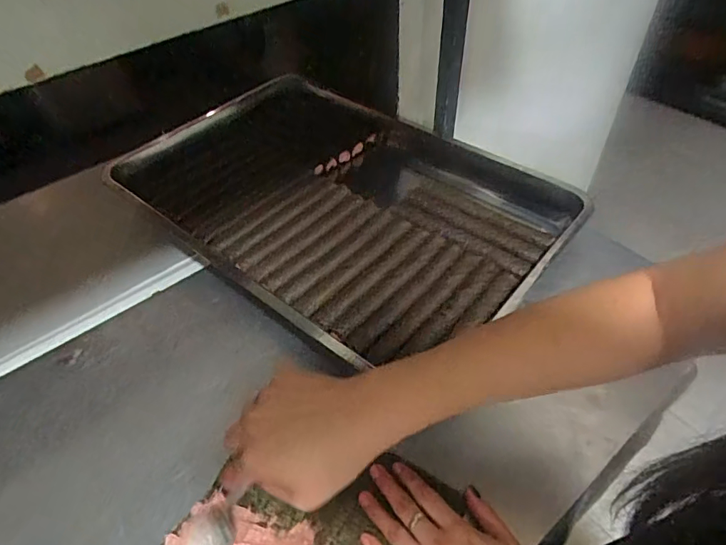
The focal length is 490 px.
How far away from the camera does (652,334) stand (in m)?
0.323

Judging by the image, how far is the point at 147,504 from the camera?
446 millimetres

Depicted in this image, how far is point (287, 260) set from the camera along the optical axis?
613 millimetres

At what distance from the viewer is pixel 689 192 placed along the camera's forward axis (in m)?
1.521

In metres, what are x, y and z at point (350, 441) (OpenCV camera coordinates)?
(-0.008, 0.107, 0.307)

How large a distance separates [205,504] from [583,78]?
1216 mm

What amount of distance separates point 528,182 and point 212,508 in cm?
54.4

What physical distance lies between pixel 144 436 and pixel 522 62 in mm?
995

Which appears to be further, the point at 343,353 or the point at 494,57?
the point at 494,57

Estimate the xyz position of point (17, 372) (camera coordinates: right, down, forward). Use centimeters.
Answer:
(-38.5, 11.1, 54.1)

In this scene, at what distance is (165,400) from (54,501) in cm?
12.7

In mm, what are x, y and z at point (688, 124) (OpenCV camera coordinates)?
(921, -419, 1374)

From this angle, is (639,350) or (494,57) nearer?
(639,350)

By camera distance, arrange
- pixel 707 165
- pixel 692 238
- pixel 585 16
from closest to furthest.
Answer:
pixel 585 16 < pixel 707 165 < pixel 692 238

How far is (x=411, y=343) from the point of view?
0.517m

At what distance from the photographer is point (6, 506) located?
453 millimetres

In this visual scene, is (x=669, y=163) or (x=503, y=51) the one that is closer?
(x=503, y=51)

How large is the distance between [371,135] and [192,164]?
276mm

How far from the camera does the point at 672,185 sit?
4.922ft

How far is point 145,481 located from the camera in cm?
46.5

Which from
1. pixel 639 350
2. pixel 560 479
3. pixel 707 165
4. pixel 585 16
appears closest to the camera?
pixel 639 350

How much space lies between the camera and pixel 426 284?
0.571 metres

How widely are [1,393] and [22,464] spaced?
9.2cm
